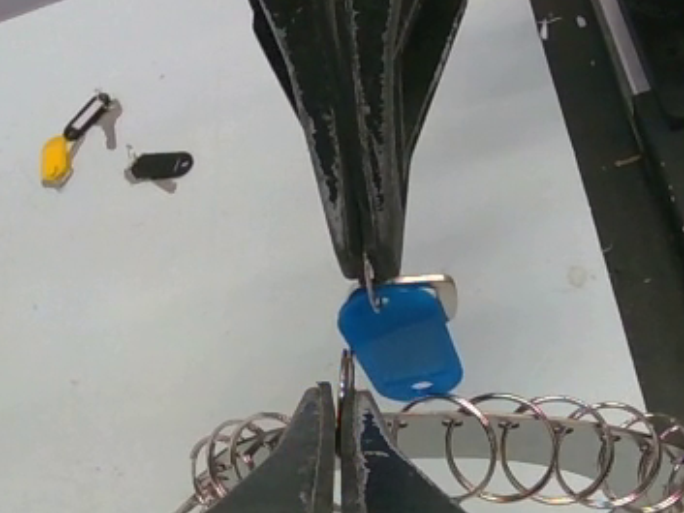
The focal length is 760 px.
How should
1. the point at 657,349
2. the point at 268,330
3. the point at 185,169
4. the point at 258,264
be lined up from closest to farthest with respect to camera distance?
the point at 657,349
the point at 268,330
the point at 258,264
the point at 185,169

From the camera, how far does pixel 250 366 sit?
0.43 m

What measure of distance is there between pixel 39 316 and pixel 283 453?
451 mm

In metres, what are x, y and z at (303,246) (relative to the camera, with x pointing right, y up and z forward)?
(-0.024, 0.005, 0.470)

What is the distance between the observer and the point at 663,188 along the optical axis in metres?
0.42

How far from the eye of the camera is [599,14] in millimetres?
503

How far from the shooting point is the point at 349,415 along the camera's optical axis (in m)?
0.12

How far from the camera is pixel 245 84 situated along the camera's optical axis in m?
0.57

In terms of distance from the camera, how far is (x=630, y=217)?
1.385ft

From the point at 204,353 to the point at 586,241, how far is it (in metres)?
0.23

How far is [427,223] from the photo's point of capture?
0.45 m

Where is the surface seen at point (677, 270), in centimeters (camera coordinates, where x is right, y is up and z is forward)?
(17.6, -0.7, 39.5)

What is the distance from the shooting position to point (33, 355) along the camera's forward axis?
1.614 feet

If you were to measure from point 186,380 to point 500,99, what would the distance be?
0.26 meters

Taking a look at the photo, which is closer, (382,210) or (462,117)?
(382,210)

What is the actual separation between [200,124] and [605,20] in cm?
28.7

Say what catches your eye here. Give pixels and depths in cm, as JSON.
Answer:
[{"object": "blue key", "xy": [398, 349], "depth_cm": 11.5}]

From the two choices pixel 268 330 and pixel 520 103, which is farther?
pixel 520 103
